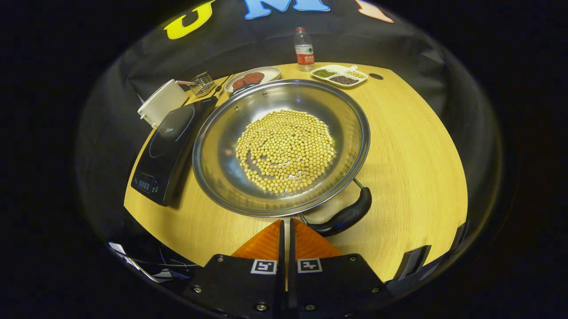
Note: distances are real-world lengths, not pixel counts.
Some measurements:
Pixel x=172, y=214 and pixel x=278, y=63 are 74 cm apart.
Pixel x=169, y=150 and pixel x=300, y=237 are 31 cm apart.
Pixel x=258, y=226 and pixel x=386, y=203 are 20 cm apart.
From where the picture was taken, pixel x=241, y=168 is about 23 cm away.
